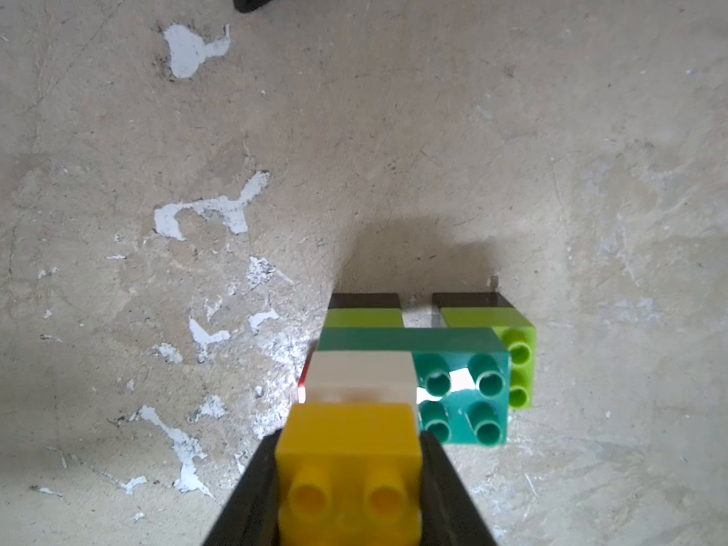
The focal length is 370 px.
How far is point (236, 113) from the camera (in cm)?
16.7
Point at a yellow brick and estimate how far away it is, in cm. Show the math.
Location: (348, 447)
Edges: (279, 488), (418, 488)
Size in pixels = 418 - 279 = 139 px
Actual size ~ 3.0 cm
Depth = focal length * actual size / size in pixels = 370 * 3.0 / 139 = 8.0 cm
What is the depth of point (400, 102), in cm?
16.1
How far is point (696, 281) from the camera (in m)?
0.167
